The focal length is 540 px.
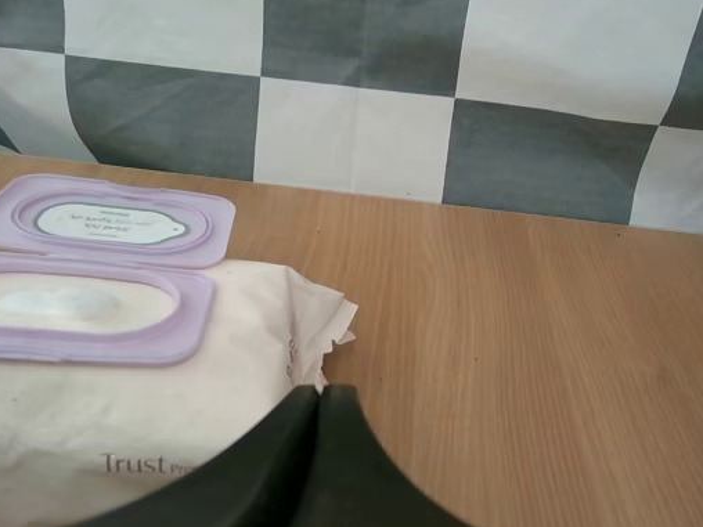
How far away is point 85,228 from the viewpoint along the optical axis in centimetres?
26.1

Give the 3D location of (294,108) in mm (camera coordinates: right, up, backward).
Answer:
(-46, 124, -433)

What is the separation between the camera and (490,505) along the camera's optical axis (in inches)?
8.95

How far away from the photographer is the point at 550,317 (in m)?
0.331

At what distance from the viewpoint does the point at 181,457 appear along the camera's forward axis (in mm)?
173

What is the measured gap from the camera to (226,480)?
7.1 centimetres

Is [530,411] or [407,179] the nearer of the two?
[530,411]

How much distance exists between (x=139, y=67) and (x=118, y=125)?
52mm

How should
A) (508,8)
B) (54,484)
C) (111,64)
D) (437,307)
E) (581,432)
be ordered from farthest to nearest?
1. (111,64)
2. (508,8)
3. (437,307)
4. (581,432)
5. (54,484)

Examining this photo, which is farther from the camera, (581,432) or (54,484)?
(581,432)

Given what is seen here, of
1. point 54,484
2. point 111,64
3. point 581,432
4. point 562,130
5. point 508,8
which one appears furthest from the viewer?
point 111,64

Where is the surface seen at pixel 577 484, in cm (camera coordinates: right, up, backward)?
(10.3, -10.1, -23.6)

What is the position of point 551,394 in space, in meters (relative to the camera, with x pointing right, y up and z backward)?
(0.106, -0.070, -0.279)

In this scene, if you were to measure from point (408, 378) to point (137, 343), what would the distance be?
141 millimetres

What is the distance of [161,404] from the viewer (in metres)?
0.182

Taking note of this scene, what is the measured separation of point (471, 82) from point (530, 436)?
0.884ft

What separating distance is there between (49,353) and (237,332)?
0.210 feet

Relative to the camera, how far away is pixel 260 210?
1.356 feet

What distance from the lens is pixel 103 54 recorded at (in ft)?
1.428

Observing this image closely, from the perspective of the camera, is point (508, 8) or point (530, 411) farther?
point (508, 8)

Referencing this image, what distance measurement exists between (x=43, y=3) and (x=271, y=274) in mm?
334

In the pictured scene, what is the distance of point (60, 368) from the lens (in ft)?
0.619
